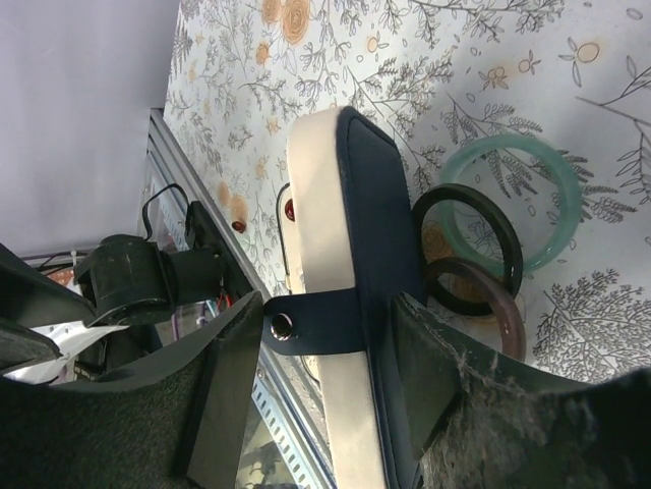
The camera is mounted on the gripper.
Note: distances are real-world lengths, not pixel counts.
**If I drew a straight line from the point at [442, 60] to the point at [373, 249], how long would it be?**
Roughly 14.1 cm.

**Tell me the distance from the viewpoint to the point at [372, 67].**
Roughly 26.8 cm.

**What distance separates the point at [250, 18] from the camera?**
Roughly 37.3 cm.

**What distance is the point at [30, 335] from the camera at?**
Roughly 21.7 cm.

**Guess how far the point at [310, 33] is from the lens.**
Roughly 31.1 cm.

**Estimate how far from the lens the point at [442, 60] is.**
Roughly 22.7 cm.

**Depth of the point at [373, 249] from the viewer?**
Roughly 15.0 cm.

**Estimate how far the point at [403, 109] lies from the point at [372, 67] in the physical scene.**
Roughly 4.1 cm.

